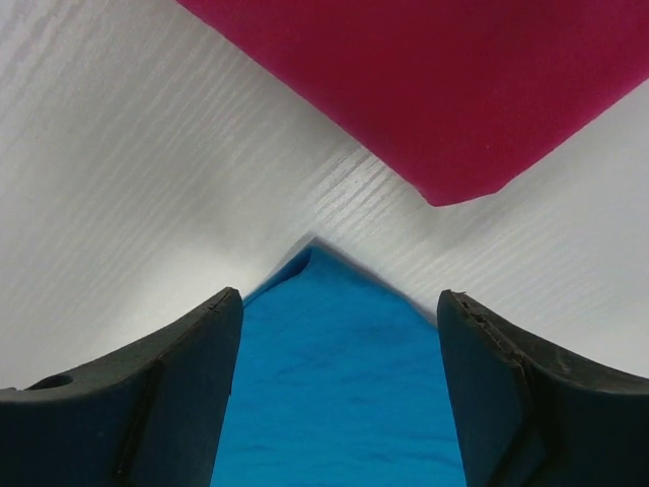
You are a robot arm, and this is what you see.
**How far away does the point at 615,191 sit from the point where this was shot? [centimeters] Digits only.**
14.7

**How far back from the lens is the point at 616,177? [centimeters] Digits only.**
14.3

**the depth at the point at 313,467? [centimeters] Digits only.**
28.0

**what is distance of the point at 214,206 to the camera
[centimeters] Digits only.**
14.9

